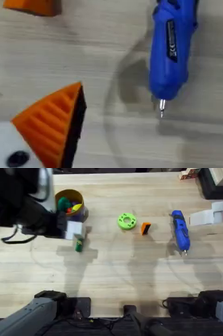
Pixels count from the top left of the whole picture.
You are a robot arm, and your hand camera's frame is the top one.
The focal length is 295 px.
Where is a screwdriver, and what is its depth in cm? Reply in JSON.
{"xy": [176, 21], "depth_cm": 34.0}
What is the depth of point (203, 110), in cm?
39.5
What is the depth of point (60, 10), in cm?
37.9
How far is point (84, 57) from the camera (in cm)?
38.6
